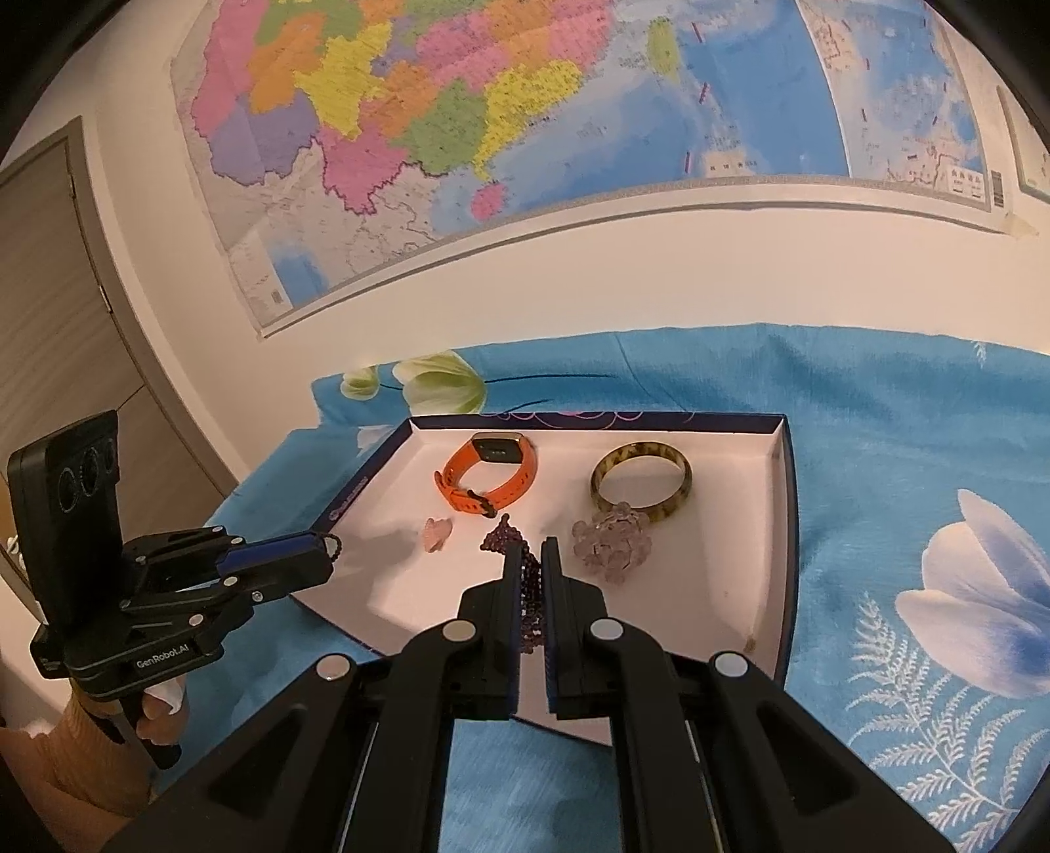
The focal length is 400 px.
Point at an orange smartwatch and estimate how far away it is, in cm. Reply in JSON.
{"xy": [508, 448], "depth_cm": 28.2}
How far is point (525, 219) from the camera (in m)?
0.281
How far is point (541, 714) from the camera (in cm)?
14.9
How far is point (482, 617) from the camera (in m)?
0.085
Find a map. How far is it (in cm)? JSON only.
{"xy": [355, 134], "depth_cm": 26.6}
